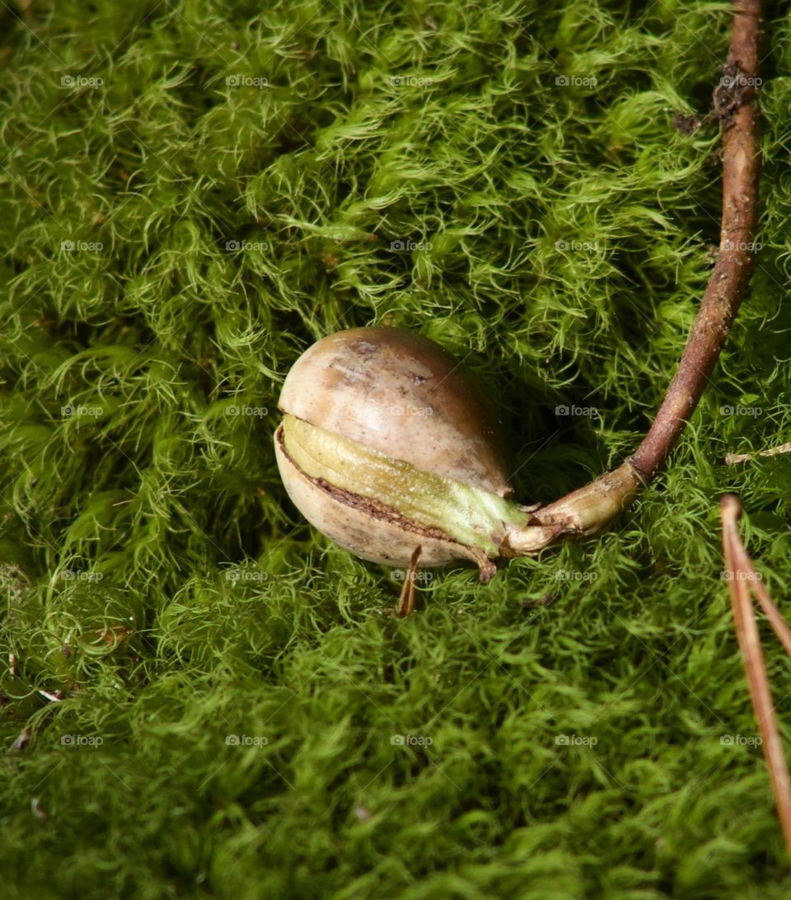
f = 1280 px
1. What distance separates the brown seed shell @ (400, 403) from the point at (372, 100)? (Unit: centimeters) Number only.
3.3
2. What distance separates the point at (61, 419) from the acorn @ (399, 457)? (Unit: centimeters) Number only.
3.8
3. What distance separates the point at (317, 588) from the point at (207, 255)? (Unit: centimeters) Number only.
3.5
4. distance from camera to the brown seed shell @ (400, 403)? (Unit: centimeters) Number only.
11.4
